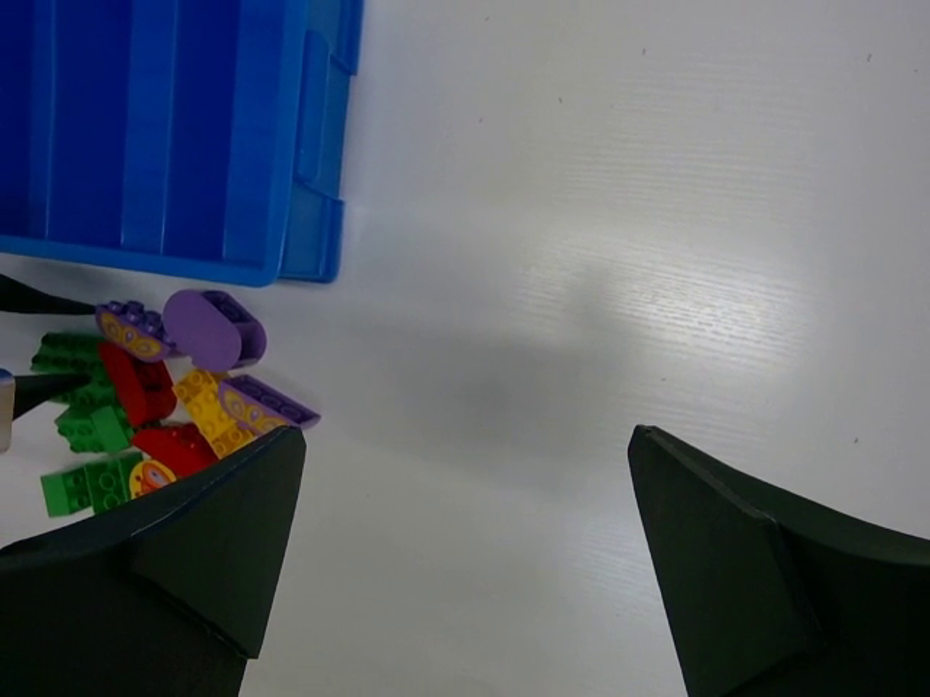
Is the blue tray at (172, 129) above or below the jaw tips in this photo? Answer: above
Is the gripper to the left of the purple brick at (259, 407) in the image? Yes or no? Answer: no
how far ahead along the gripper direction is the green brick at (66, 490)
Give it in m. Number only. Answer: 0.115
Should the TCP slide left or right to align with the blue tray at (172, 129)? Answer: left
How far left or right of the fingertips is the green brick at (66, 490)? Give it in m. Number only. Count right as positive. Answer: -0.291
